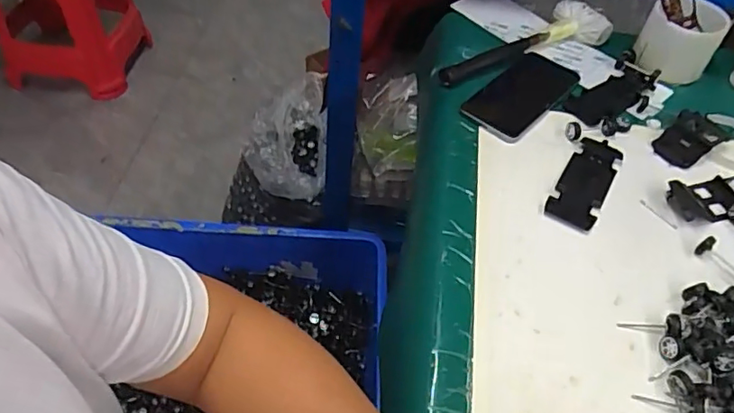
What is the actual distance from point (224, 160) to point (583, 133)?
4.288ft

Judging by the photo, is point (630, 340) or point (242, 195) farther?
point (242, 195)

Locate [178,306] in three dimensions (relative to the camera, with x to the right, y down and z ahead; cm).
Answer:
(-11.1, 5.9, 32.5)

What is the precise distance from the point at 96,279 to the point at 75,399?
56 mm

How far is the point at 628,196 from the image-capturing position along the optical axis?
0.555 meters

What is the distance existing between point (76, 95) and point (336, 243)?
1.272m

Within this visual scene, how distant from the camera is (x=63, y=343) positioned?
251 mm

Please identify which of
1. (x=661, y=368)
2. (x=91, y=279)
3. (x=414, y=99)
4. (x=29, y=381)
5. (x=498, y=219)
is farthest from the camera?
(x=414, y=99)

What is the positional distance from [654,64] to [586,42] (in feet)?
0.296

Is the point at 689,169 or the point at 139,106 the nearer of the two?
the point at 689,169

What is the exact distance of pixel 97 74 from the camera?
5.817ft

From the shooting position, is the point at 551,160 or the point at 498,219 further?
the point at 551,160

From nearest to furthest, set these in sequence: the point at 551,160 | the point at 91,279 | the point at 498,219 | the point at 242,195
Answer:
the point at 91,279 < the point at 498,219 < the point at 551,160 < the point at 242,195

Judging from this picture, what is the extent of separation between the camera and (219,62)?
1.897m

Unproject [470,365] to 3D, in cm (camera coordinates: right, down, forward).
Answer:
(8.0, 12.4, 43.0)

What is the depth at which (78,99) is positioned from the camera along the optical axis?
1.837 m

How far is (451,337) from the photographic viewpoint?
441 millimetres

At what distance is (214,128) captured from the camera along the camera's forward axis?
1.732m

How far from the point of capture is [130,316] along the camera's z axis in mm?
288

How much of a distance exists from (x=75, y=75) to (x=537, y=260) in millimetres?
1764

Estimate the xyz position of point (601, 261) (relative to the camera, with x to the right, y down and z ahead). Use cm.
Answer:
(21.2, 5.0, 49.9)

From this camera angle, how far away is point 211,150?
1.739 m

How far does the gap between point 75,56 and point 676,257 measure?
1.801 metres
